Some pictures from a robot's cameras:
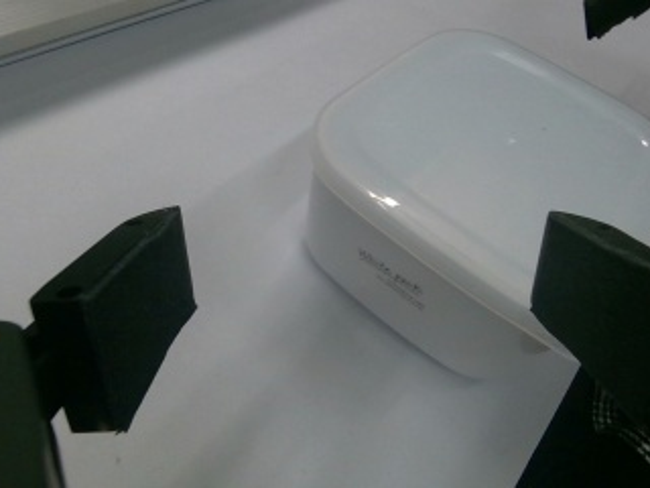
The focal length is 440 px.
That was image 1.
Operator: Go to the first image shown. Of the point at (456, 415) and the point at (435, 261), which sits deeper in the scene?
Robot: the point at (456, 415)
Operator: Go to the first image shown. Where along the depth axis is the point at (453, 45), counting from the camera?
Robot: 18.7 centimeters
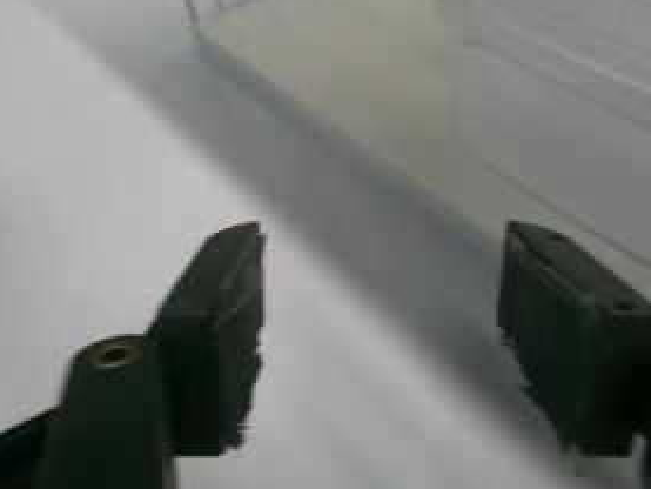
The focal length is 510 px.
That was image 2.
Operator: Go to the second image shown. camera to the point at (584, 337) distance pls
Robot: 7.2 centimeters
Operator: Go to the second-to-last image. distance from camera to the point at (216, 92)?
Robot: 24.6 centimeters
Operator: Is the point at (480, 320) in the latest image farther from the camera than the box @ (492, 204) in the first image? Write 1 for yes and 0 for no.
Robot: 1
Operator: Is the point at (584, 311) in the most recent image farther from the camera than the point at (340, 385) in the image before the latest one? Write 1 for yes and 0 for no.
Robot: 0
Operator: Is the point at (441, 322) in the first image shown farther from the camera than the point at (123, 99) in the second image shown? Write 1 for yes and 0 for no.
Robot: 0
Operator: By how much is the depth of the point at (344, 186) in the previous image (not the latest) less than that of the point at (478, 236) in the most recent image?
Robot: 4.0 centimeters
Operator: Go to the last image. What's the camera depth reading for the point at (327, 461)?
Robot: 15.4 centimeters
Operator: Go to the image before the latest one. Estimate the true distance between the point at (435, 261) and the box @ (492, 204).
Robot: 2.9 centimeters
